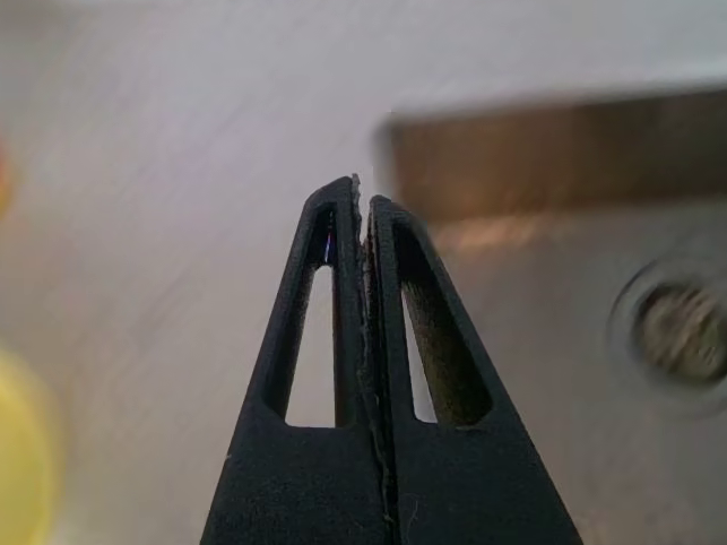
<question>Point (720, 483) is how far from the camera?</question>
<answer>around 581 mm</answer>
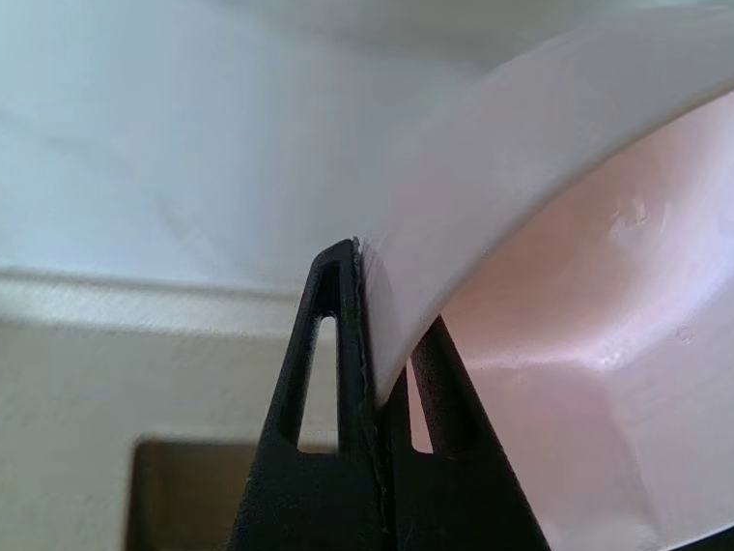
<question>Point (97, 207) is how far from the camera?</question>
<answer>around 418 mm</answer>
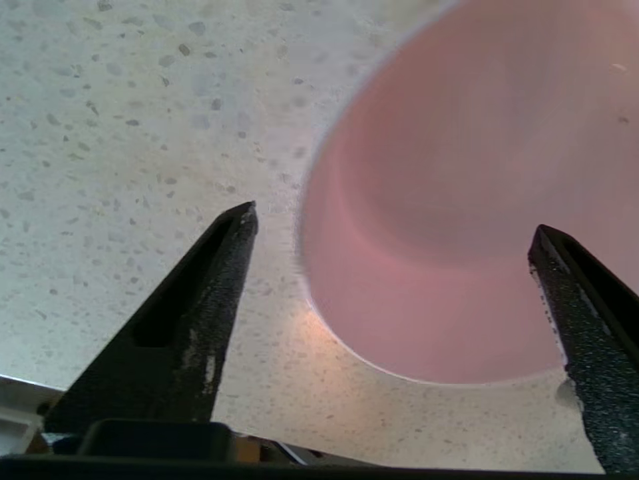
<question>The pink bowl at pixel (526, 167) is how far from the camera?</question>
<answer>around 148 mm</answer>
